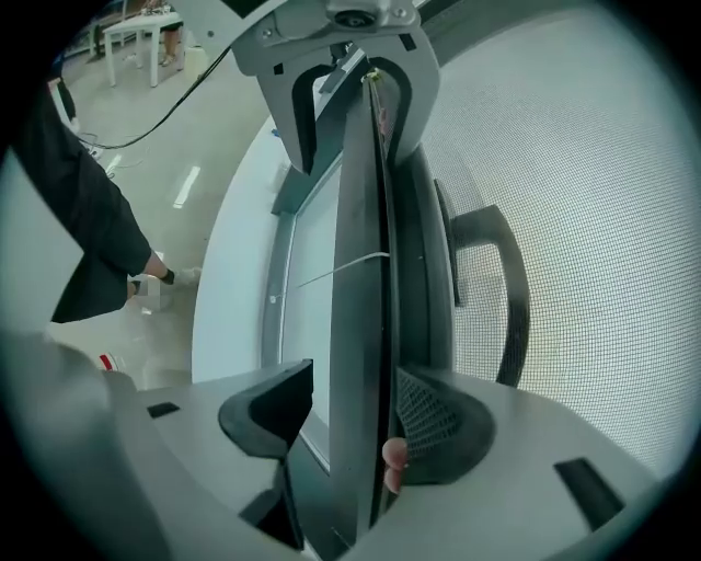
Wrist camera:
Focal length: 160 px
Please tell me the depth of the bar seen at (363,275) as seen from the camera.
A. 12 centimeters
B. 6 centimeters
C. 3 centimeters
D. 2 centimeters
A
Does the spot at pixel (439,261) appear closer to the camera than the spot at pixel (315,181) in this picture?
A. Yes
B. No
A
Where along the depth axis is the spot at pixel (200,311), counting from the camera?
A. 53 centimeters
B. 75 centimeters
A
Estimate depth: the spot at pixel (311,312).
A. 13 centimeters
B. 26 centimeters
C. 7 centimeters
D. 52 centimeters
D
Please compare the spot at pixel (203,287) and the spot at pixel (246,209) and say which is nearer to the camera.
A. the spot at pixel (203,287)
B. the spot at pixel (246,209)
A
